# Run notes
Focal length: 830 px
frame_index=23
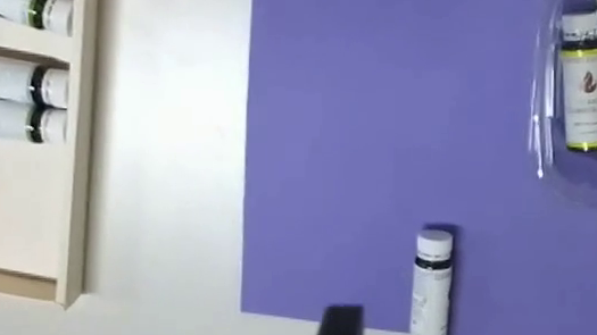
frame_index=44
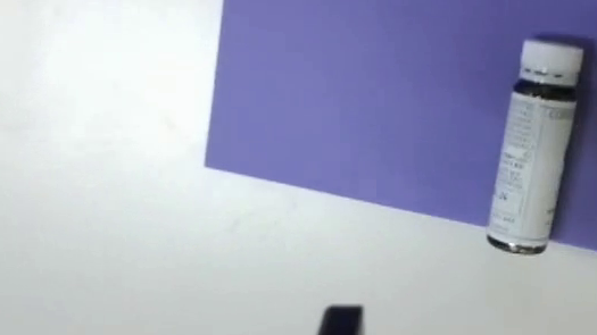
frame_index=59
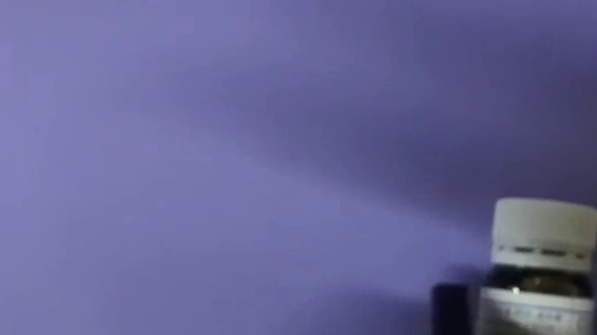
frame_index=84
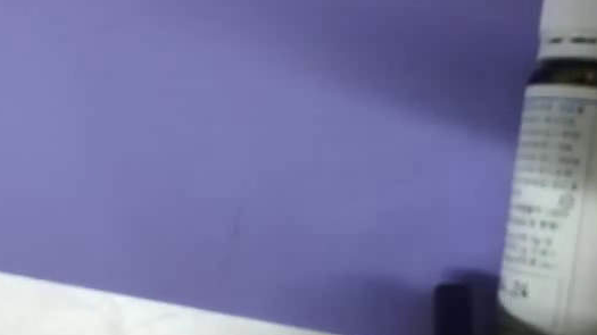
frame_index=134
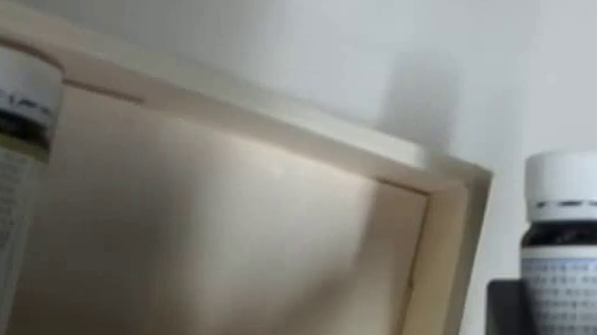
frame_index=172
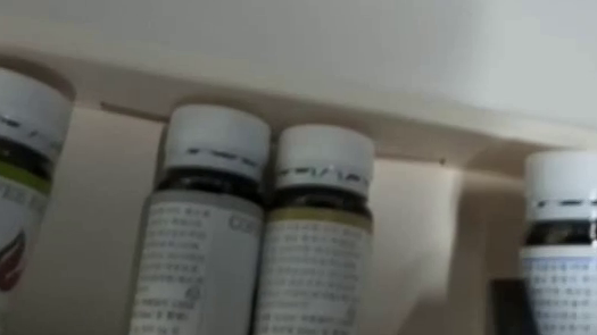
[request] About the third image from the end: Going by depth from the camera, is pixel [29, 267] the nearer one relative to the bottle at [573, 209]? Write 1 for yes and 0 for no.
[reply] 0
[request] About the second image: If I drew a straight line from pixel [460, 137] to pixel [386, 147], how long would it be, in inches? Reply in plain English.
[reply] Straight line: 1 inch.
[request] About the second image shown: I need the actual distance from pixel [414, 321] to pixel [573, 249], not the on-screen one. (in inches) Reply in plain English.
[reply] Around 3 inches.
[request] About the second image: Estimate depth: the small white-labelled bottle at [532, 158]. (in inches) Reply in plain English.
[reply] 12 inches, roughly.
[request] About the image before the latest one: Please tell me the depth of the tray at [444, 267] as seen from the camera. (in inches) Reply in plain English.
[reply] About 9 inches.
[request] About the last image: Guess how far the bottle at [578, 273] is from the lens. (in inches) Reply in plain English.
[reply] Somewhere near 6 inches.
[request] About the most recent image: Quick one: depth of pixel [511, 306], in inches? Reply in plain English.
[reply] 6 inches from the camera.
